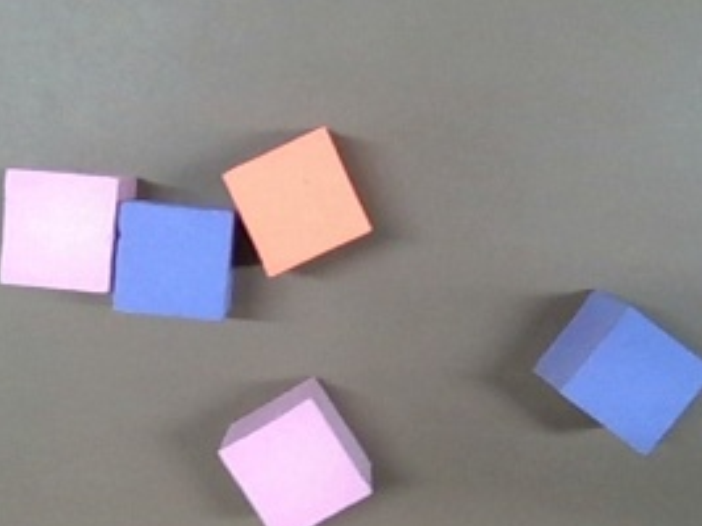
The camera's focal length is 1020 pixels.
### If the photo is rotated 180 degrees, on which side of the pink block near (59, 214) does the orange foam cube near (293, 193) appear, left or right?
left

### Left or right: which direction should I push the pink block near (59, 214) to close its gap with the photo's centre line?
right

